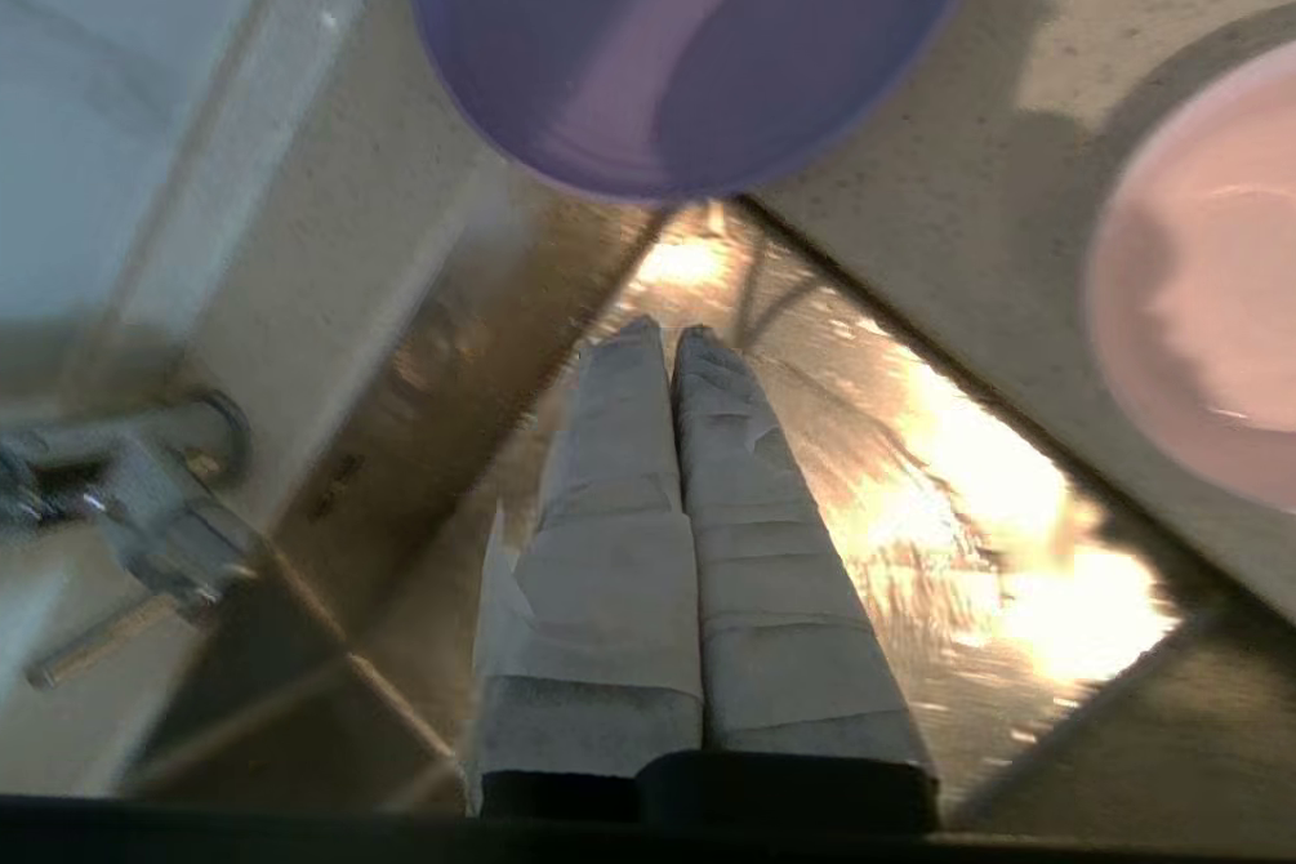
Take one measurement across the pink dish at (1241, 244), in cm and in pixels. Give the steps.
Real span ~ 13.0 cm
Edges: (1241, 65), (1241, 495)
Span in pixels = 495 - 65 = 430 px
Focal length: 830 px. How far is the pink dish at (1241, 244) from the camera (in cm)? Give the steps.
Depth = focal length * real span / span in pixels = 830 * 13.0 / 430 = 25.1 cm
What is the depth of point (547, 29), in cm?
31.4
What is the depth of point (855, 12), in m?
0.274
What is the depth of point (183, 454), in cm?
38.5
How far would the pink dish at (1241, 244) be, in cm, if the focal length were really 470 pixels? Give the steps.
Depth = focal length * real span / span in pixels = 470 * 13.0 / 430 = 14.2 cm
